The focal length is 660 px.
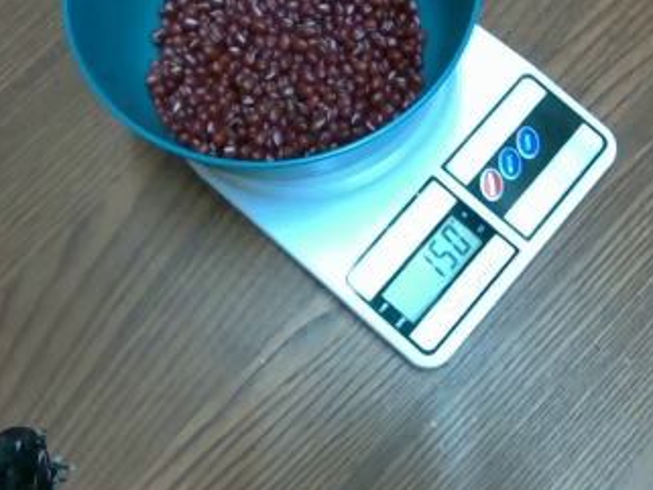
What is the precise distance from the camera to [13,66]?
0.38 metres

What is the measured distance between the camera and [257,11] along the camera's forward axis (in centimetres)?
31.2

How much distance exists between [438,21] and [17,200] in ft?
0.78

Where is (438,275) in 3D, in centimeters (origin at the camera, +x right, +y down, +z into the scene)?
(5.3, 1.4, 31.0)

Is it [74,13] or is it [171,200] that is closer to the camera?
[74,13]

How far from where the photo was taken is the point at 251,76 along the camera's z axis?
302 mm

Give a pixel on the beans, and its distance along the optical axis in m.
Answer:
(287, 37), 0.307 m

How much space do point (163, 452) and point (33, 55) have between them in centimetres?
23.1

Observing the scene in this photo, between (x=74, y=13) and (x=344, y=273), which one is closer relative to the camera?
(x=74, y=13)

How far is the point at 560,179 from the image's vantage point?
316 mm

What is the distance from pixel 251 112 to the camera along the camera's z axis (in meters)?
0.30

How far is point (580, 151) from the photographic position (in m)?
0.32

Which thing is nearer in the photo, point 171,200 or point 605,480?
point 605,480

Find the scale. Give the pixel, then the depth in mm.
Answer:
(546, 110), 321 mm

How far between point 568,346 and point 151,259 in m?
0.21

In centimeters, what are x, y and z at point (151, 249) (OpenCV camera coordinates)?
(-8.9, 0.2, 34.6)

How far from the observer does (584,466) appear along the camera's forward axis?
29.9 centimetres

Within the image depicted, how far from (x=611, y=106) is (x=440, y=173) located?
0.10 meters

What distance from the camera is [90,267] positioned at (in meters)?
0.35
